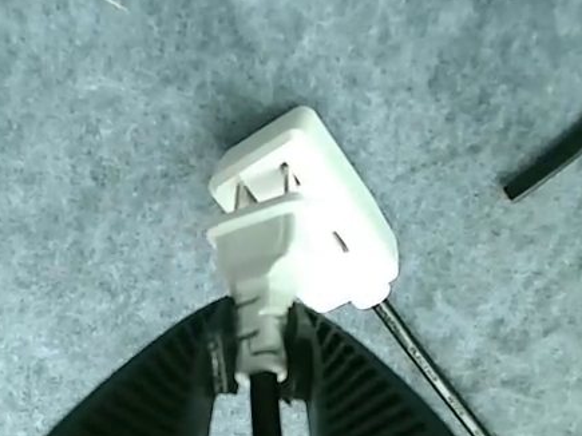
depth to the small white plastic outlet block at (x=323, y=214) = 14.7 cm
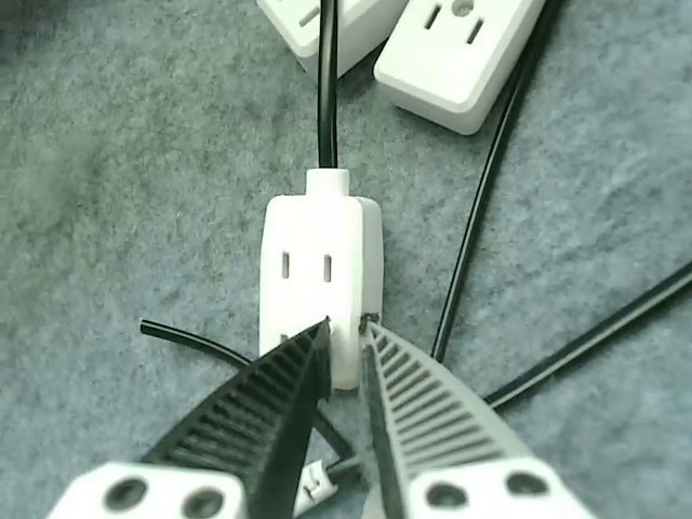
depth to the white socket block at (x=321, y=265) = 12.5 cm
